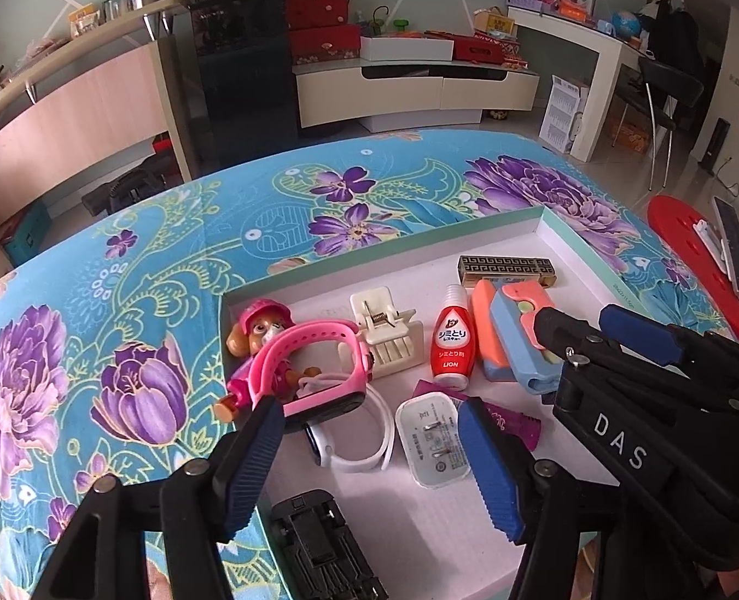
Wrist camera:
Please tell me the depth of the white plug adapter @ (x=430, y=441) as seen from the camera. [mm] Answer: 134
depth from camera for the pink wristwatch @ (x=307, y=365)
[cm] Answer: 21.0
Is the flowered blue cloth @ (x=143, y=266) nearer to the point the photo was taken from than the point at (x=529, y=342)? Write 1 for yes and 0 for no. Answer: 0
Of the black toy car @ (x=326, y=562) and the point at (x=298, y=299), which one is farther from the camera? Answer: point at (x=298, y=299)
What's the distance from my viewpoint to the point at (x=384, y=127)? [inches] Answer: 55.4
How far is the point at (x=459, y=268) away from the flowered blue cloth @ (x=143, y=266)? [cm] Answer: 28.4
